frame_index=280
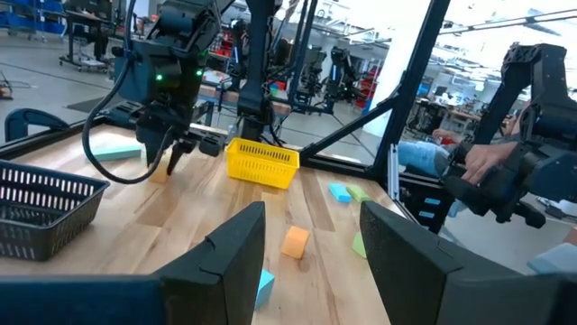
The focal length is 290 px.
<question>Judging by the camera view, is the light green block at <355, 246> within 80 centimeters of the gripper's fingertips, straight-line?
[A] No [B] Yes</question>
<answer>B</answer>
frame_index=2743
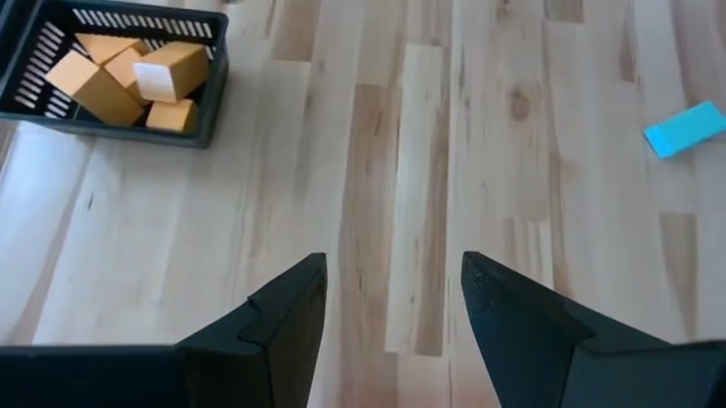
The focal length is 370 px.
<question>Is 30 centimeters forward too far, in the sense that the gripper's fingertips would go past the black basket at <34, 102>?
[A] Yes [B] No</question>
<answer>A</answer>
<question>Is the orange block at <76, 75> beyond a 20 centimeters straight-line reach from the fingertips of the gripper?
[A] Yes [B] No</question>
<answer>A</answer>
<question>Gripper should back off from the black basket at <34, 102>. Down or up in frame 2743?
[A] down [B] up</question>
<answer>A</answer>
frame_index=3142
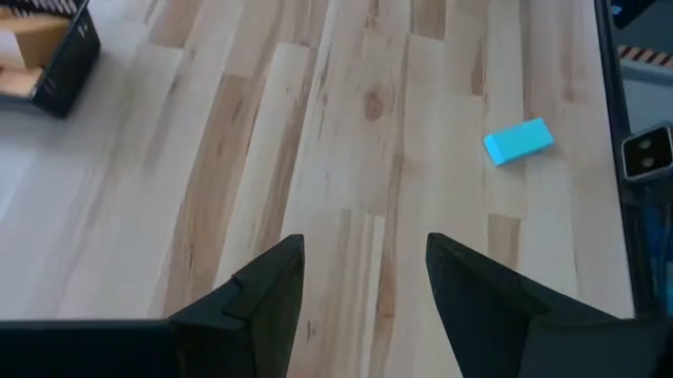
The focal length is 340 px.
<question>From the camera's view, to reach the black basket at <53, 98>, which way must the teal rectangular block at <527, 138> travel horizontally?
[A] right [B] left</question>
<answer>B</answer>
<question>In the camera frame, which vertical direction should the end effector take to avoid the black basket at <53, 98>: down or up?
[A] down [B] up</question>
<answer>A</answer>
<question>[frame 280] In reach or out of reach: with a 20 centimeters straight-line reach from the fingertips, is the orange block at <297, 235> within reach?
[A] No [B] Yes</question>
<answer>A</answer>
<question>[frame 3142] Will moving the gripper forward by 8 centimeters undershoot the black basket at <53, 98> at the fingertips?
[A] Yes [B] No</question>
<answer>A</answer>
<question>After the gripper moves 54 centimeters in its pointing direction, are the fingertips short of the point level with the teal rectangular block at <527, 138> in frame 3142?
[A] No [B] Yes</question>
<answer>A</answer>
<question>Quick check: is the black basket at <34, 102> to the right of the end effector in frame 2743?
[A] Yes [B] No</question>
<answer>B</answer>
